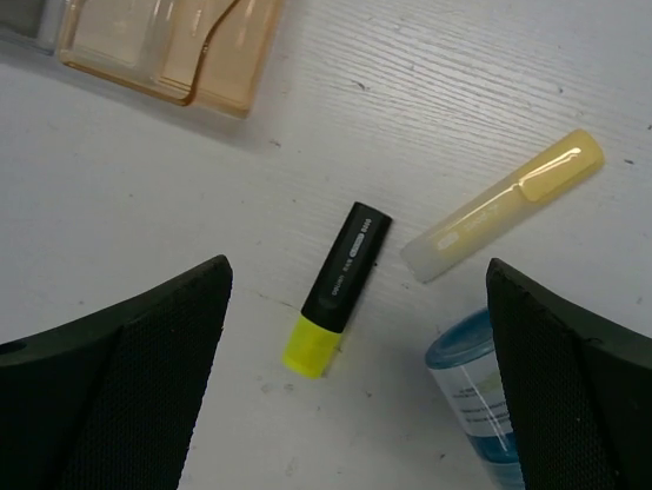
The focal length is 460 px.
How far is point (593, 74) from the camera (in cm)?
24.1
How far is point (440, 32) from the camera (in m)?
0.256
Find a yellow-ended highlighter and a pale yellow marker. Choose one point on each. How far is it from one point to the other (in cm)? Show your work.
Yellow-ended highlighter: pixel (336, 286), depth ~ 26.1 cm
Pale yellow marker: pixel (504, 205), depth ~ 24.5 cm
Offset across the image ~ 10.2 cm
Depth offset = 26.1 - 24.5 = 1.6 cm
Total distance = sqrt(offset across the image**2 + depth offset**2) = sqrt(10.2**2 + 1.6**2) = 10.3 cm
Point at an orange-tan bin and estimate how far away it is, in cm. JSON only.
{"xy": [183, 4], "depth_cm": 28.6}
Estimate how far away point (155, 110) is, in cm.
29.4
